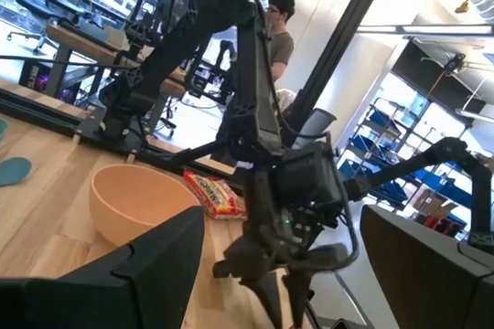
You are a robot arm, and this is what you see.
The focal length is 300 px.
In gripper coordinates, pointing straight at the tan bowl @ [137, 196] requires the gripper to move down.
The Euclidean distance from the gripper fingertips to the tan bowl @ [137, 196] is 15.5 inches.
